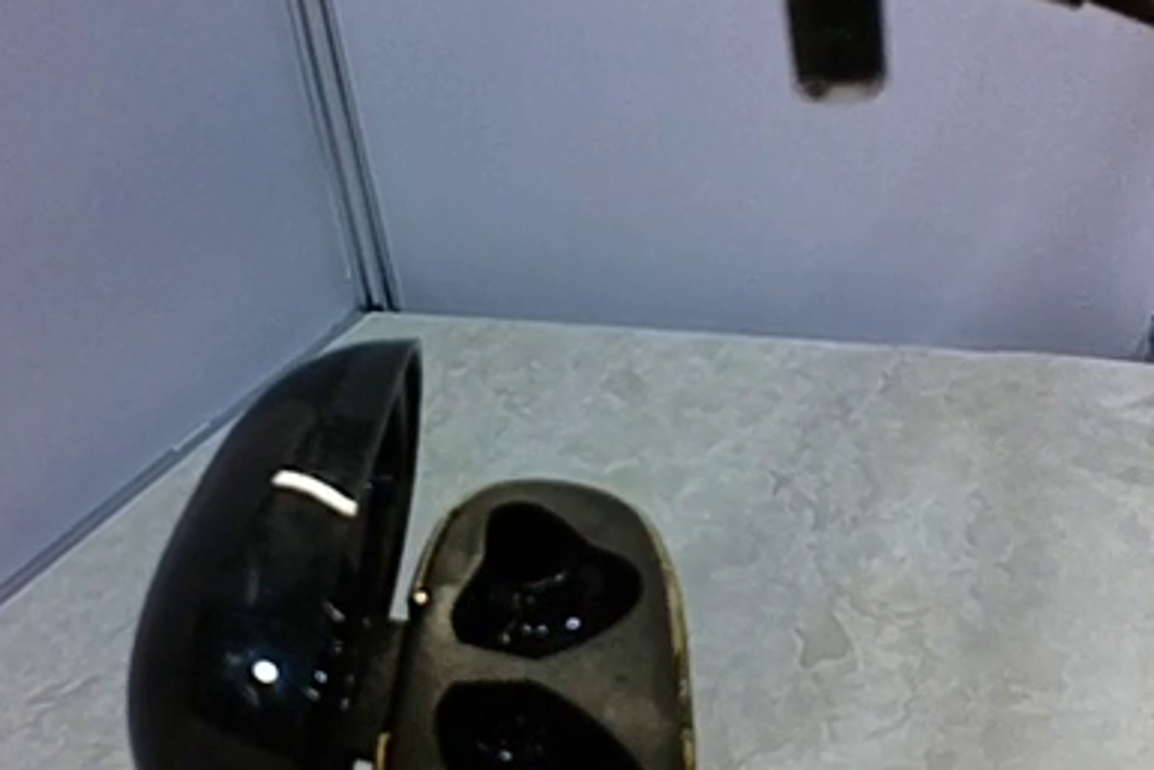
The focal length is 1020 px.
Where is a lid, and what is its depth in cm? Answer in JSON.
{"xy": [268, 600], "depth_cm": 7.2}
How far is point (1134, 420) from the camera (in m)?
0.591
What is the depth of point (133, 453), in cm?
78.0
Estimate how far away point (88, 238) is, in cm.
73.0
